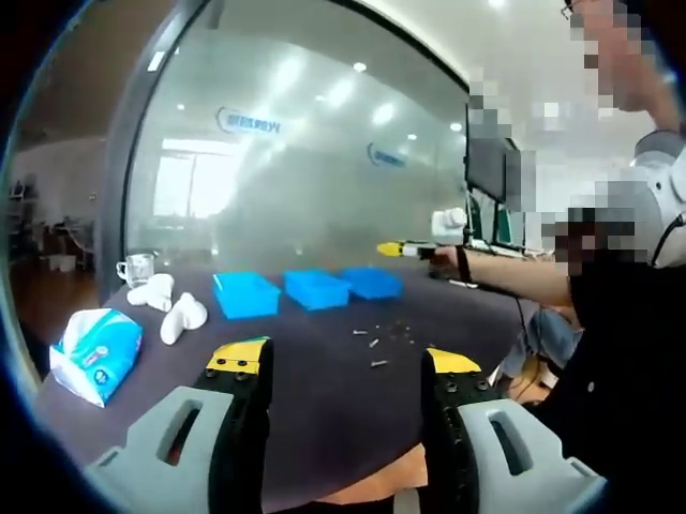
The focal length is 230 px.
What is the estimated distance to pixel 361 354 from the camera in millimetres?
321

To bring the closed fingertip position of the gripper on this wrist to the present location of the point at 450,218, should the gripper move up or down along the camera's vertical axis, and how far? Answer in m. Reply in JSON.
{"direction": "up", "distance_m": 0.109}

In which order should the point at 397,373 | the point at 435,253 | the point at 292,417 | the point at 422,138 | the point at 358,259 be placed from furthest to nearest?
1. the point at 422,138
2. the point at 358,259
3. the point at 435,253
4. the point at 397,373
5. the point at 292,417

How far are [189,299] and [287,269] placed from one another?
19.75 inches

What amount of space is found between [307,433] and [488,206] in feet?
5.35

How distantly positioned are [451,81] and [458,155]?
0.66 meters

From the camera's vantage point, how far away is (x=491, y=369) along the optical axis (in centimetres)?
26.2

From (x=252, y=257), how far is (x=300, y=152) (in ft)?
1.36

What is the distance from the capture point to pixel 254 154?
0.67 m

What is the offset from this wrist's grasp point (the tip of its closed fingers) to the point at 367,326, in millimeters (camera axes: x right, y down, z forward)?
(39, 102, 307)

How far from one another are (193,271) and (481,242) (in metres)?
1.18

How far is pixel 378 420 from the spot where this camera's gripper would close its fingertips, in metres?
0.15

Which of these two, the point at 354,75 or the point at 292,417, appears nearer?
the point at 292,417

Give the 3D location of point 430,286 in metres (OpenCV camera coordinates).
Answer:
(0.299, 0.137, 0.789)

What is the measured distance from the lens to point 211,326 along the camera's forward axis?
0.34 m

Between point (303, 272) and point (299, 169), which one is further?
point (299, 169)

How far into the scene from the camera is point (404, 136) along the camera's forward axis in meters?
1.05

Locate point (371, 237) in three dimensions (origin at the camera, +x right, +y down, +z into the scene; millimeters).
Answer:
(101, -55, 1022)

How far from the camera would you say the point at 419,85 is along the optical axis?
3.519 ft

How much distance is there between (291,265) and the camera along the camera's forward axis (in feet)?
2.69

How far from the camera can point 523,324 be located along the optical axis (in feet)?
1.38

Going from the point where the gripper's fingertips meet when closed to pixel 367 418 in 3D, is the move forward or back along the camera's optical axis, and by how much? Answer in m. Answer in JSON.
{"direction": "forward", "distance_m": 0.064}

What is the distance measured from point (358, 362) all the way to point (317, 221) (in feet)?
2.08

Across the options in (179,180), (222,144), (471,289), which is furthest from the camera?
(471,289)

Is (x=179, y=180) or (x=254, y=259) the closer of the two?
(x=179, y=180)

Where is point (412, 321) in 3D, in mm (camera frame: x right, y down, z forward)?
(136, 156, 459)

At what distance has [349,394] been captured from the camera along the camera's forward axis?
227 millimetres
